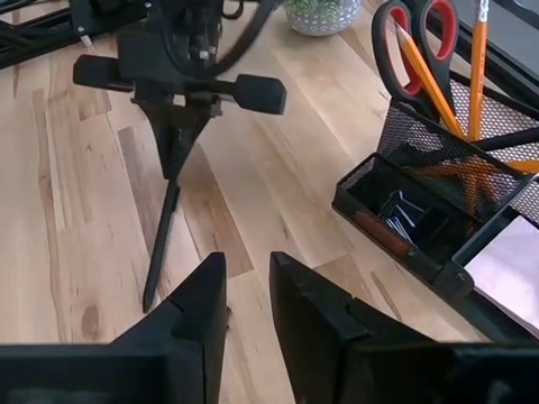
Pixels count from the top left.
Operator: If the goal is to get the red-handled scissors seen at (411, 20) nearer the photo's vertical midline, should I tap its right or left side?
(A) right
(B) left
Robot: A
Operator: If the gripper closed right now aiming at the red-handled scissors seen at (411, 20), on which side of the red-handled scissors seen at (411, 20), from the camera's view, would the gripper close, right or left?
(A) right
(B) left
Robot: B
Operator: Viewing the camera frame correctly, on which side of the gripper is the orange pencil seen at (476, 45), right or left?
(A) left
(B) right
Robot: B
